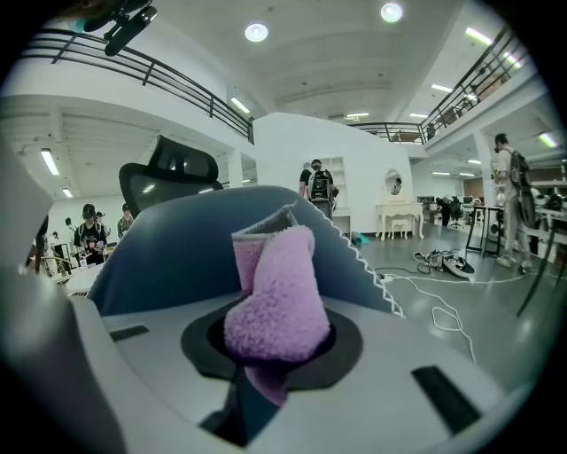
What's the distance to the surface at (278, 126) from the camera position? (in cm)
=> Looking through the camera, the surface at (278, 126) is about 296.5 cm away.
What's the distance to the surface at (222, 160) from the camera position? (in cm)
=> Looking through the camera, the surface at (222, 160) is about 342.8 cm away.
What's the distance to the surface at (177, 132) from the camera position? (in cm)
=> Looking through the camera, the surface at (177, 132) is about 164.2 cm away.
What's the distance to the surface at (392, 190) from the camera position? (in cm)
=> Looking through the camera, the surface at (392, 190) is about 229.9 cm away.
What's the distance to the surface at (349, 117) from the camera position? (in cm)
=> Looking through the camera, the surface at (349, 117) is about 506.5 cm away.
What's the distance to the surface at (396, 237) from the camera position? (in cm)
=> Looking through the camera, the surface at (396, 237) is about 226.4 cm away.
